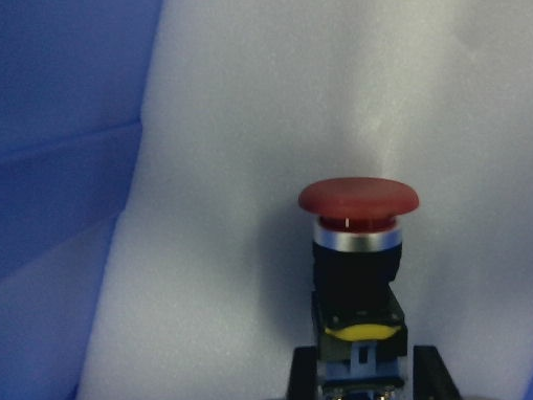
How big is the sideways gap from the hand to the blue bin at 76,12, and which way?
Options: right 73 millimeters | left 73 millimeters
left 73 millimeters
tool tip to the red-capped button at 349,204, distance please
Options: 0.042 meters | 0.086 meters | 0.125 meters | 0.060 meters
0.060 meters
